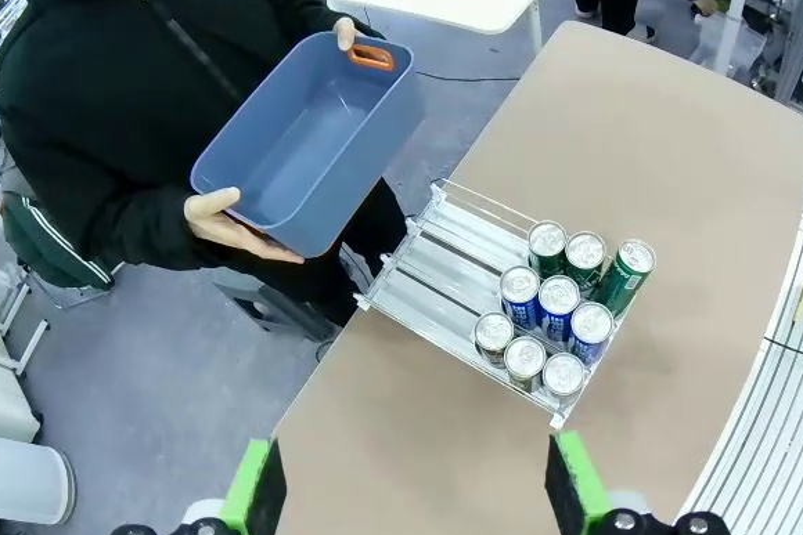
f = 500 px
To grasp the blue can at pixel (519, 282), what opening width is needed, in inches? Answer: 1.8in.
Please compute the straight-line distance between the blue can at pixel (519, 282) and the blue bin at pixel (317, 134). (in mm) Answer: 336mm.
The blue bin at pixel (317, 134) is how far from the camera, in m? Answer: 0.651m.
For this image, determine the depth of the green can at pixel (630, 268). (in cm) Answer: 58.1cm.
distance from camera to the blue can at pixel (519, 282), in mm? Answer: 620mm.
